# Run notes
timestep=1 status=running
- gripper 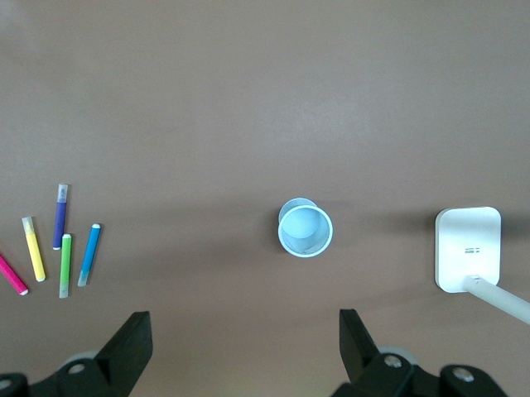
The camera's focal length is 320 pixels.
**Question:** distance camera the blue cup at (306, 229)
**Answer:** About 61.5cm from the camera.

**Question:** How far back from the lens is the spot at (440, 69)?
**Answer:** That's 58.6cm.

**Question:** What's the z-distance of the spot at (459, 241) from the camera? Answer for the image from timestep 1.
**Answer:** Somewhere near 61.1cm.

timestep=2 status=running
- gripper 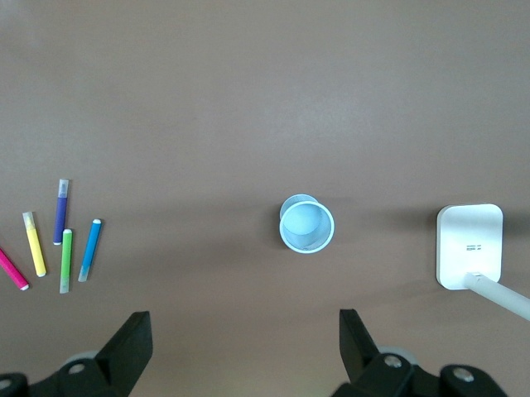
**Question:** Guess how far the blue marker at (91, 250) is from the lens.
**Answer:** I'd estimate 62.9cm.

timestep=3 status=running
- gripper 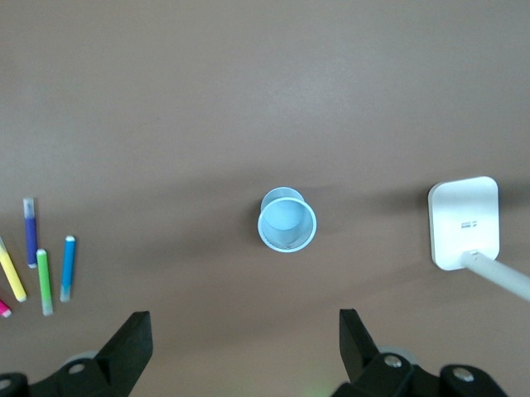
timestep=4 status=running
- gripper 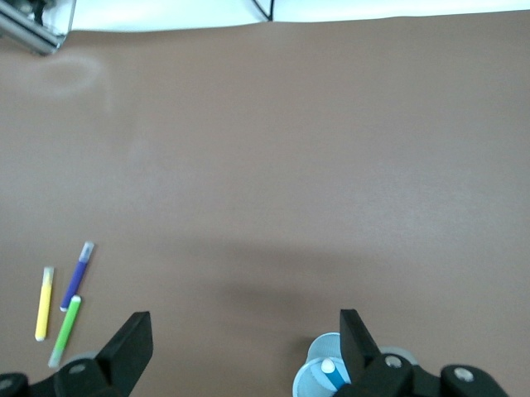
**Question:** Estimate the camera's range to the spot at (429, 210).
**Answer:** 44.2cm.

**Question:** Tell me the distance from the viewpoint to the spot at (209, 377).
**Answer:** The depth is 50.2cm.

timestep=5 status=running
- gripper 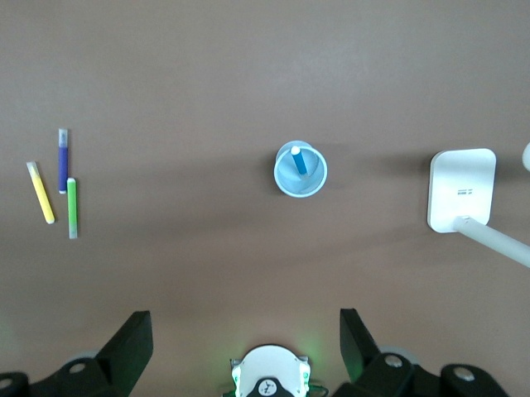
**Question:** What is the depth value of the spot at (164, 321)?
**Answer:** Around 74.3cm.

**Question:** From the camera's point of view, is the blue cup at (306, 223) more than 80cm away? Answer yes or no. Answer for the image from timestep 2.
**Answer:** No.

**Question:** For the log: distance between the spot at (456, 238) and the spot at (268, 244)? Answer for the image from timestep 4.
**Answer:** 26.3cm or so.

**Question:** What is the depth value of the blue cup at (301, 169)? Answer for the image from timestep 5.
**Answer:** 59.7cm from the camera.

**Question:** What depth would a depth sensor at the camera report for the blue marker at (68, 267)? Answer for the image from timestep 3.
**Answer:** I'd estimate 60.0cm.

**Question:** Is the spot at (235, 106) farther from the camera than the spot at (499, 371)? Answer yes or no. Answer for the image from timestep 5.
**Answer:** No.

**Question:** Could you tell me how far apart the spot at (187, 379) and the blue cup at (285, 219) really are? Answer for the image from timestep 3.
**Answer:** Around 40.0cm, point to point.

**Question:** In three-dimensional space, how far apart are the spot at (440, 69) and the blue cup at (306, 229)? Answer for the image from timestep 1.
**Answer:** Roughly 38.7cm in a straight line.

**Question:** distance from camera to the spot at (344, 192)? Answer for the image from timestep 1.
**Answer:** Depth: 61.8cm.

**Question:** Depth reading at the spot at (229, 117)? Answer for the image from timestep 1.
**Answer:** That's 60.3cm.

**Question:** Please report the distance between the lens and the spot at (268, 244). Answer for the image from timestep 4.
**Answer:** Estimated at 49.8cm.

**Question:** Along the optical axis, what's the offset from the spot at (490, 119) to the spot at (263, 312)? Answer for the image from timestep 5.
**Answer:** About 12.5cm.

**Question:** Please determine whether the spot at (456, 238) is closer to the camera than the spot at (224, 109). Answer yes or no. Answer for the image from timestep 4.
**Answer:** Yes.

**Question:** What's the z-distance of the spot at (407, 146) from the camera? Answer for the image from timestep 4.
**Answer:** I'd say 45.8cm.

